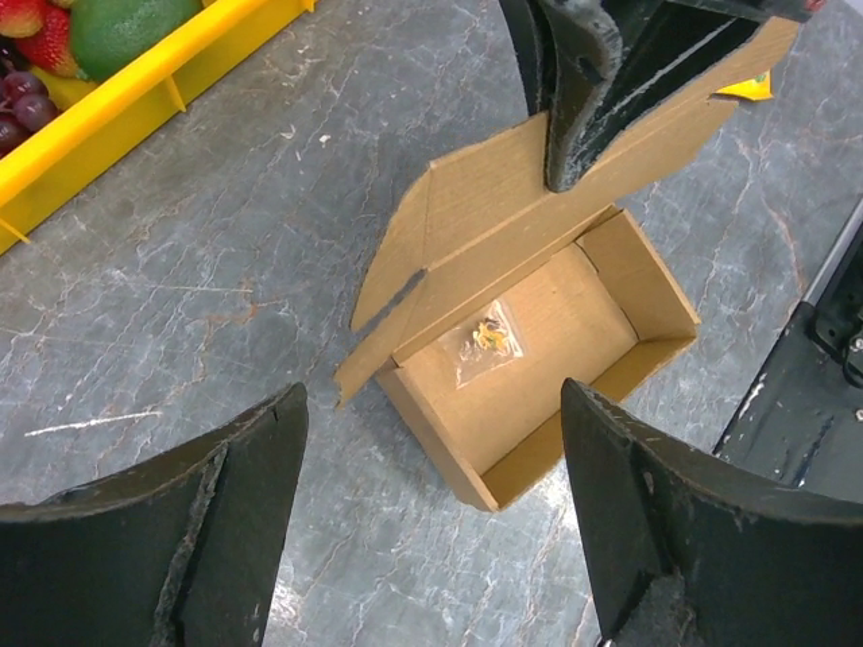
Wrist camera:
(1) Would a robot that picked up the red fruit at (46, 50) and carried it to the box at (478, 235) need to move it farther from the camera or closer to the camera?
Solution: Closer
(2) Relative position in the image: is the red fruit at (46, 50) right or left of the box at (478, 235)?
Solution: Left
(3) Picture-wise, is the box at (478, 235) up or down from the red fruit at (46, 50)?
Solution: Down
